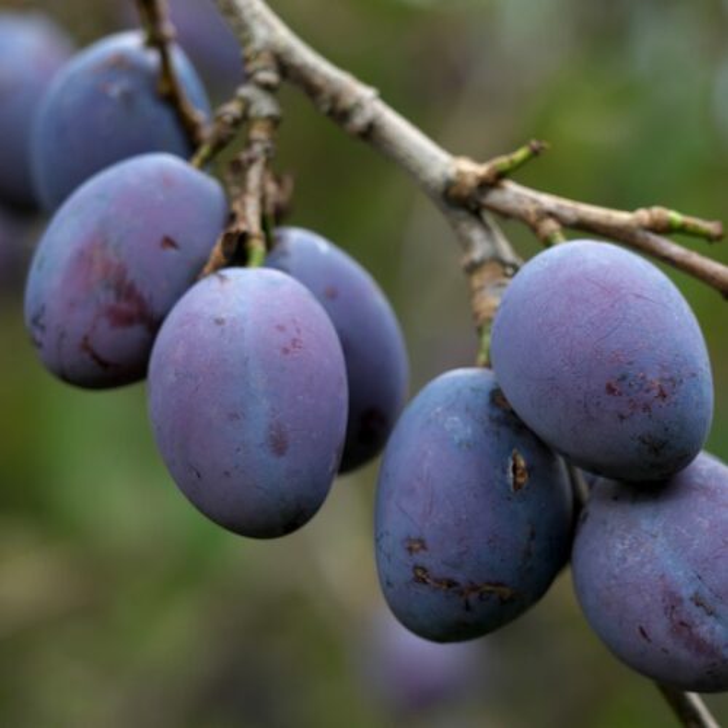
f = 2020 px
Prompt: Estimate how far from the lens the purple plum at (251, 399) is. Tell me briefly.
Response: Its depth is about 33 cm.

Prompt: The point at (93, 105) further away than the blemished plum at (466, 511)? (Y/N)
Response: Y

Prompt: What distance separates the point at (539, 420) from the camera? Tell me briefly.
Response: The camera is 33 cm from the point at (539, 420).

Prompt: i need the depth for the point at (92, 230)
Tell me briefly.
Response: That's 36 cm.

